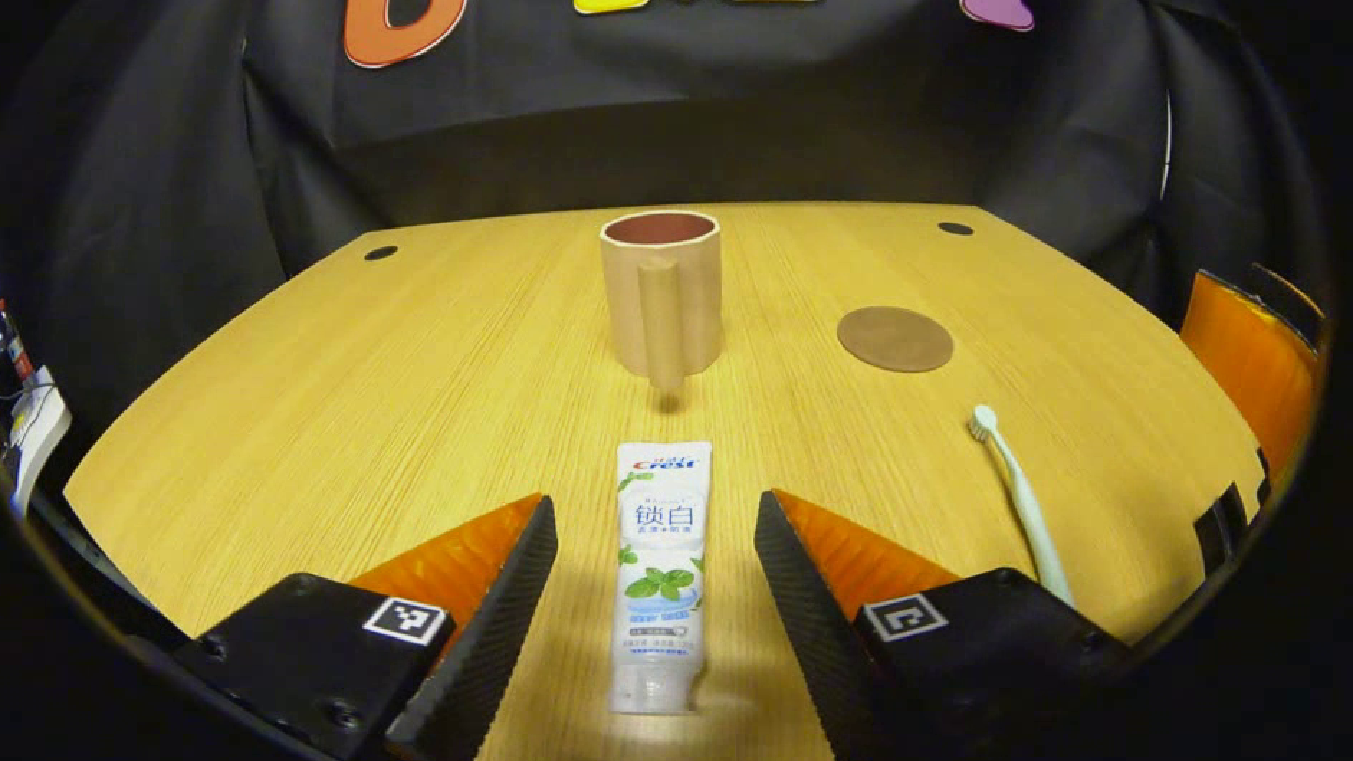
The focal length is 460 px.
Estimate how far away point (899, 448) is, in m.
0.204
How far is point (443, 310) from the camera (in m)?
0.371
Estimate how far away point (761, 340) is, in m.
0.301
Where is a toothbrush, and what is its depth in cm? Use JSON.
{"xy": [982, 425], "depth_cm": 19.3}
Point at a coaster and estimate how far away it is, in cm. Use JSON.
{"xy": [892, 338], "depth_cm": 29.0}
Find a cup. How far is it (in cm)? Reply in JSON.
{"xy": [662, 252], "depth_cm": 23.0}
